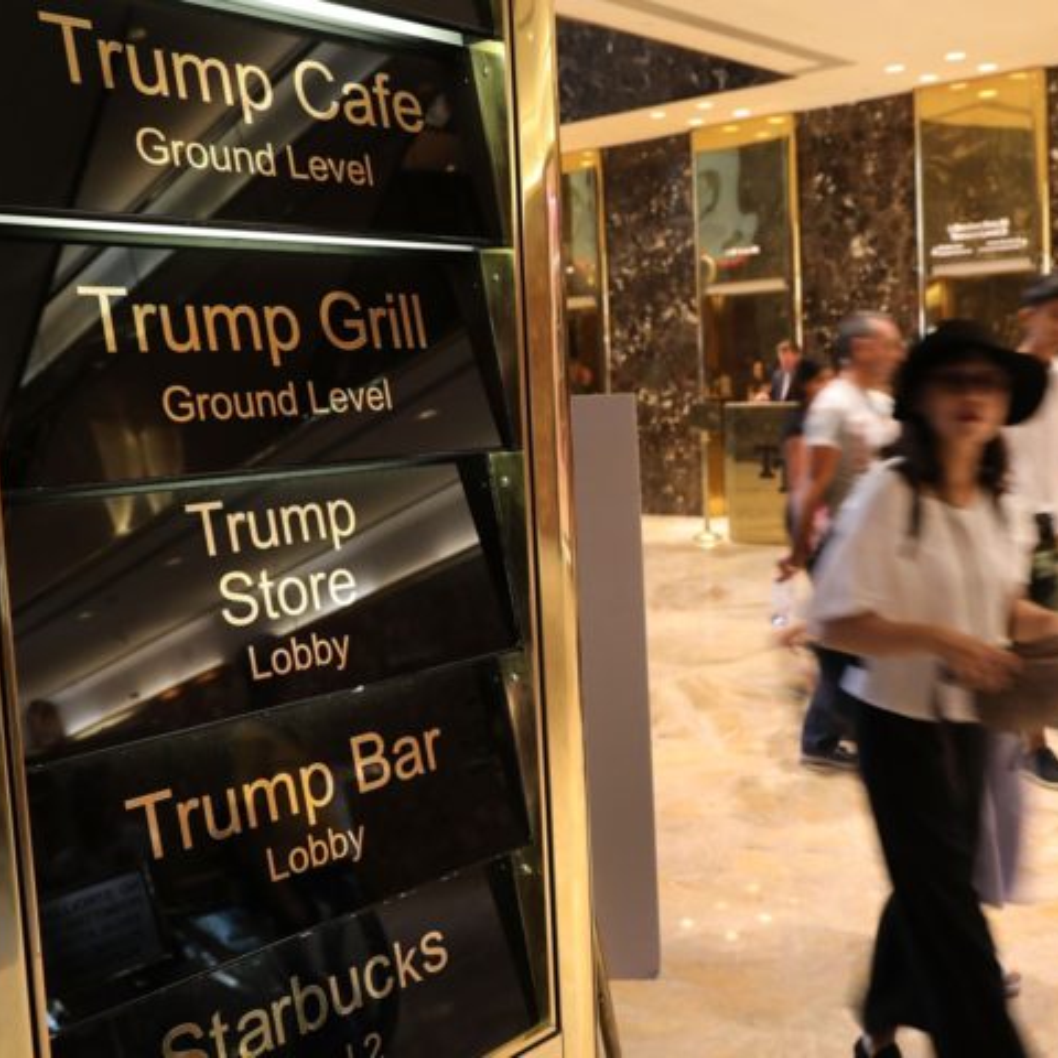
To fit around the black wide-brim hat, the fingers should spread 0.3m.
